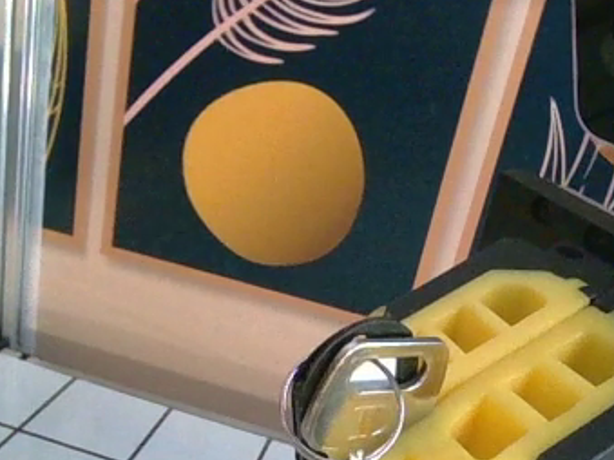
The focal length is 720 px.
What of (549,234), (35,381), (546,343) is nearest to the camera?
(546,343)

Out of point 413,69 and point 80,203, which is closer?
point 413,69

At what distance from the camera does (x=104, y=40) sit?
2.258 ft

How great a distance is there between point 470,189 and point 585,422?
555 millimetres

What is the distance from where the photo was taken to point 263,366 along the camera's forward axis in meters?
0.748

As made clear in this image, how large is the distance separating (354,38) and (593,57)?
20.37 inches

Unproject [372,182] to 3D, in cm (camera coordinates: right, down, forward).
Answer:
(6.1, -4.4, 67.1)

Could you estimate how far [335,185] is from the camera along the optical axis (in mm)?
679

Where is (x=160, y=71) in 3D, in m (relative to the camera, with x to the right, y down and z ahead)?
(-0.135, -0.146, 0.685)

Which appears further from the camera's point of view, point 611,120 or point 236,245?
point 236,245

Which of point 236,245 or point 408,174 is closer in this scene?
point 408,174

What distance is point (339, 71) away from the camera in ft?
2.128

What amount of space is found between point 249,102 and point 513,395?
581 millimetres

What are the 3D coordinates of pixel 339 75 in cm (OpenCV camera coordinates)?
(3.0, -13.7, 64.9)

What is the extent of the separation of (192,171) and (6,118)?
0.595 feet

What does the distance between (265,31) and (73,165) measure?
23.9cm

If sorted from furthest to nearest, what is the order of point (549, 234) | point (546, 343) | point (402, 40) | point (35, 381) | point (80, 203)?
point (80, 203) → point (35, 381) → point (402, 40) → point (549, 234) → point (546, 343)

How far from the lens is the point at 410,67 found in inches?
24.96

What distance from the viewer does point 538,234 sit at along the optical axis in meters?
0.168

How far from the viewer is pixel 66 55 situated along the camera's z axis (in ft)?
2.296

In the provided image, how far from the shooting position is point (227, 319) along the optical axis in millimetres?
744

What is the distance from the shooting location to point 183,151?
70.3 cm

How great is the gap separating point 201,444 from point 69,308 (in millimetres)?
237
